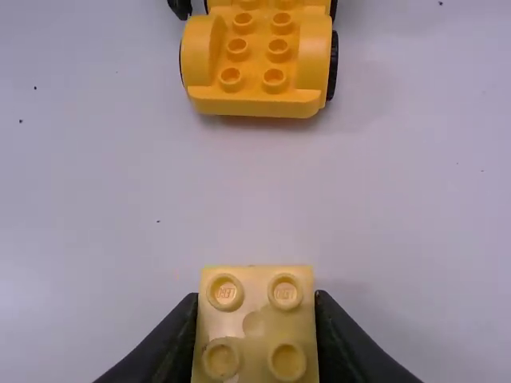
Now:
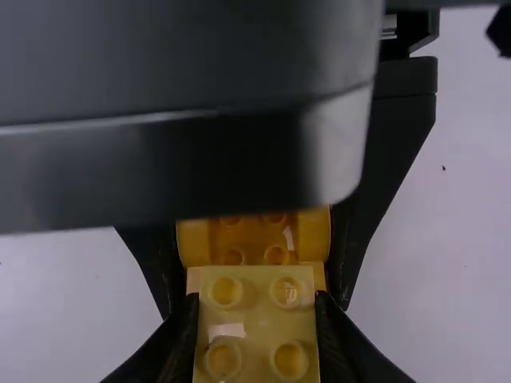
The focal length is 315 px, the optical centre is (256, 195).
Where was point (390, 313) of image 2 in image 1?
[397, 117]
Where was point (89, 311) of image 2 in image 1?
[106, 148]
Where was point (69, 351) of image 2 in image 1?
[89, 180]
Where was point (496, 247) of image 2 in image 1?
[496, 57]
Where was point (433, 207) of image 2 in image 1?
[430, 35]
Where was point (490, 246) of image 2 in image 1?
[490, 57]
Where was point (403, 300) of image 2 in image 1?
[409, 106]
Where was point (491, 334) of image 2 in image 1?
[499, 123]
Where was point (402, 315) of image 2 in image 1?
[409, 118]
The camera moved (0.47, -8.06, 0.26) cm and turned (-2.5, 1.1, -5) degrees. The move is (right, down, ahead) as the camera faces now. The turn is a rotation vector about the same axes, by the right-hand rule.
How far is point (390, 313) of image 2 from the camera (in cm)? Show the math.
In image 1: (397, 117)
Lens distortion: small
Without the rotation = (397, 117) rotated by (2.5, -1.1, 5) degrees = (398, 115)
Shift in y = 115 - 313 = -198 px
Pixels from centre = 115 - 195 = -80 px
Depth = (focal length · move down - pixels from centre · move ahead) / shift = (315 · (-8.06) - (-80) · 0.26) / (-198) = (-2538.9 - (-20.8)) / (-198) = -2518.1 / (-198) = 12.7 cm
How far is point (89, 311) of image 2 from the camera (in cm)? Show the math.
In image 1: (106, 148)
Lens distortion: small
Without the rotation = (106, 148) rotated by (2.5, -1.1, 5) degrees = (103, 120)
Shift in y = 120 - 311 = -191 px
Pixels from centre = 120 - 195 = -75 px
Depth = (focal length · move down - pixels from centre · move ahead) / shift = (315 · (-8.06) - (-75) · 0.26) / (-191) = (-2538.9 - (-19.5)) / (-191) = -2519.4 / (-191) = 13.2 cm
